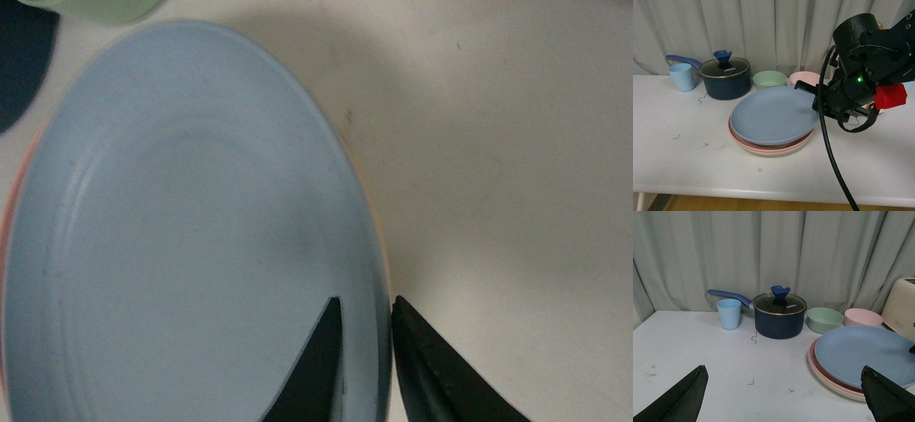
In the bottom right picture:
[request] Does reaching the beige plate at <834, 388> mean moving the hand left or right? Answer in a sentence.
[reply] With the gripper as reference, the beige plate at <834, 388> sits to the right.
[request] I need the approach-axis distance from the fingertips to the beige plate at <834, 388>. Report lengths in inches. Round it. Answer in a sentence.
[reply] Depth-wise, along the approach, the beige plate at <834, 388> lies in front of the fingers by 8 in.
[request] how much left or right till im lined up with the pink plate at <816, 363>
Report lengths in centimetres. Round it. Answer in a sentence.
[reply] The arm's lateral step to align the jaws with the pink plate at <816, 363> is 12 cm to the right.
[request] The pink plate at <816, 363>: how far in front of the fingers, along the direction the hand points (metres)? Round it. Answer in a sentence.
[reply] The fingertips would draw even with the pink plate at <816, 363> after a forward move of 0.28 m.
